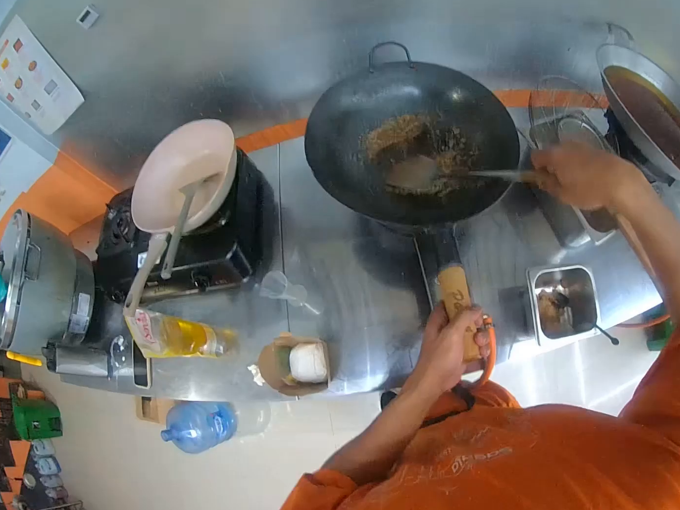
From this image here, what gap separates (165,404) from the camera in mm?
1273

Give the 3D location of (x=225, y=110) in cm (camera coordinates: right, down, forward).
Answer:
(-36.3, -44.4, 80.7)

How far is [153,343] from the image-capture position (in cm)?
49.3

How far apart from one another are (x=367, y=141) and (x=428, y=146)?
131 mm

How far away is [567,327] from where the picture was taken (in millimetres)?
521

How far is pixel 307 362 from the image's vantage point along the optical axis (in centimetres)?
57.7

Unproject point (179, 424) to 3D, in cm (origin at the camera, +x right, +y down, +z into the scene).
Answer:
(-80.5, 81.3, 114.4)

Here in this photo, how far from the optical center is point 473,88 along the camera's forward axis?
0.513 m

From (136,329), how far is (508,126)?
816 mm

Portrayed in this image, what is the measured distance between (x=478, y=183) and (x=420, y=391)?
40.0 cm

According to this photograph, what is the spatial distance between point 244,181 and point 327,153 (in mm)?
270

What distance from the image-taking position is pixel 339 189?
50.4cm

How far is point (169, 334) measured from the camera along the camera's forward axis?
548 millimetres

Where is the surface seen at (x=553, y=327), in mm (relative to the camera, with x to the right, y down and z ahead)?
(469, 161, 530)

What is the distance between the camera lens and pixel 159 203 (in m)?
0.597

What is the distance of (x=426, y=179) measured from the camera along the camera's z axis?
1.818ft
